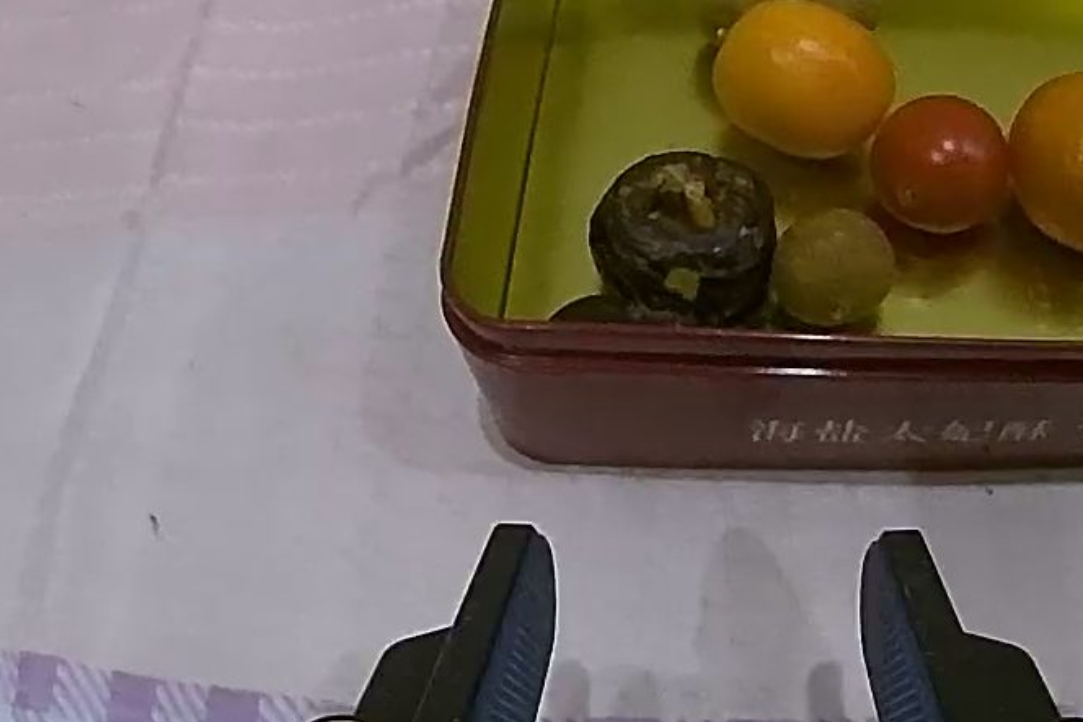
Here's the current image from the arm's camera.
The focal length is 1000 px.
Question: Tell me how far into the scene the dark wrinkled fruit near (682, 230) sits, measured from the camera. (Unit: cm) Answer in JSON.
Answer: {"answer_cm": 20.0}

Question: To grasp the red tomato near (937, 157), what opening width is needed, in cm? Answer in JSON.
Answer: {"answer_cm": 3.0}

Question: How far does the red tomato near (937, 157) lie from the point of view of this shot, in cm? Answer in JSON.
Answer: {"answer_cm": 20.7}

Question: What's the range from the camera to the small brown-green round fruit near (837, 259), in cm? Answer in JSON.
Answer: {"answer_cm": 19.8}

